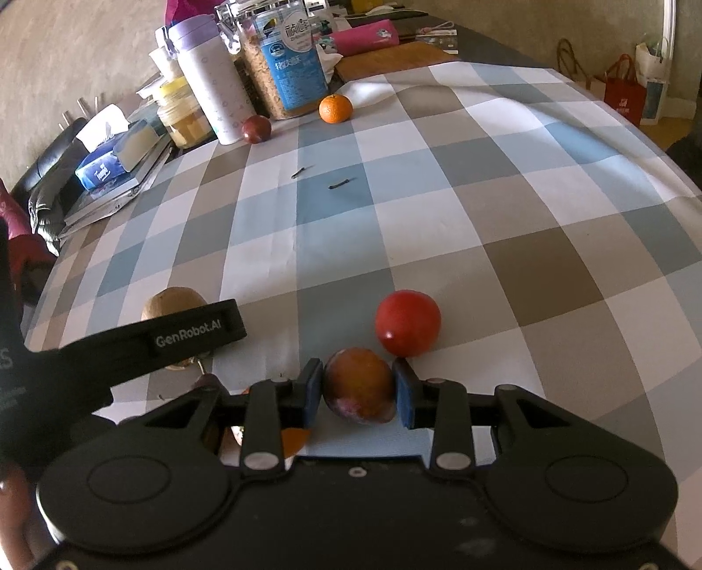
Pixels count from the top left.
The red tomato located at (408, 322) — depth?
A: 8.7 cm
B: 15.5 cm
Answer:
B
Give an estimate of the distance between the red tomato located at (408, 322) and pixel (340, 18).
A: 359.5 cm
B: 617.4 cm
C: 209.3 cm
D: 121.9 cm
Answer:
D
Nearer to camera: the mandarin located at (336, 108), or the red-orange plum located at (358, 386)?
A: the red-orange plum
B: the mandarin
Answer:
A
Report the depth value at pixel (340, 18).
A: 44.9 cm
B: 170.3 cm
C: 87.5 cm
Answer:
C
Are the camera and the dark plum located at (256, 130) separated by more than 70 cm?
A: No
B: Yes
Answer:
A
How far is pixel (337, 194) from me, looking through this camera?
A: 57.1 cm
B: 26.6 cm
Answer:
B
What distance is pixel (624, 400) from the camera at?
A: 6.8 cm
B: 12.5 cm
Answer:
B
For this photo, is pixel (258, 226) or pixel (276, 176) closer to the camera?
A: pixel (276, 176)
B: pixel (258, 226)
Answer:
B
